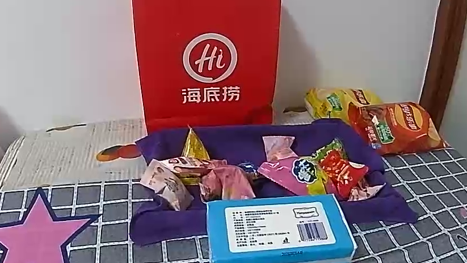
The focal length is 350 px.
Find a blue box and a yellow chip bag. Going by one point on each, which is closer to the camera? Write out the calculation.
Blue box: pixel (278, 238), depth ≈ 35.8 cm
Yellow chip bag: pixel (323, 103), depth ≈ 64.9 cm
Compare the depths: 35.8 < 64.9
Answer: blue box
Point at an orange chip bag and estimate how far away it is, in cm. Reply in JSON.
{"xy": [392, 128], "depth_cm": 58.4}
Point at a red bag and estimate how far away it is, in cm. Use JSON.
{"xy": [206, 36], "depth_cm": 49.6}
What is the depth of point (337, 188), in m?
0.470
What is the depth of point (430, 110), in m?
0.805
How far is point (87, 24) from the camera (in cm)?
55.0
